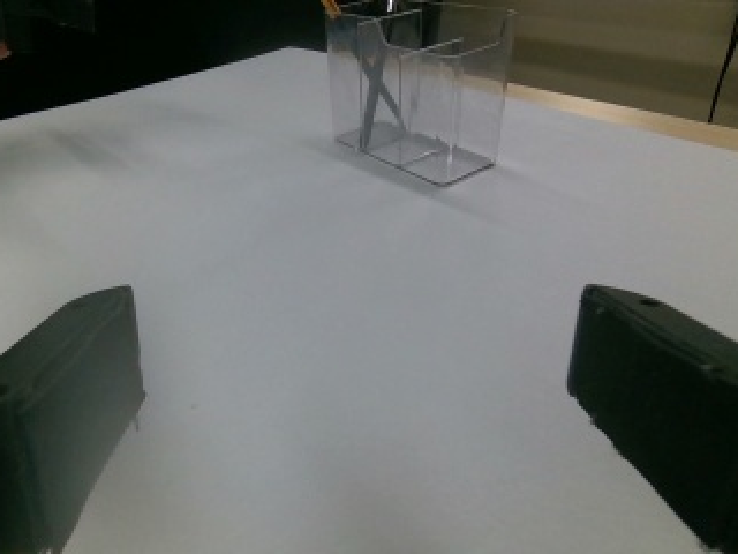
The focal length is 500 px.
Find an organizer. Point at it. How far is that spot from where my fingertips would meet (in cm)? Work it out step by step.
Where the fingertips would meet: at (350, 305), depth ≈ 11.2 cm
Organizer: at (407, 31), depth ≈ 36.1 cm
Forward = object depth - fingertip depth = 36.1 - 11.2 = 24.9 cm
Right of the fingertips ≈ 6.1 cm
Down from the fingertips ≈ -18.3 cm
Total distance = sqrt(forward^2 + right^2 + down^2) = sqrt(24.9^2 + 6.1^2 + (-18.3)^2) = 31.5 cm
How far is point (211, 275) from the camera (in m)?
0.28
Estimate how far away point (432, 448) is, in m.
0.18
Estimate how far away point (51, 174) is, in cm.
41.6
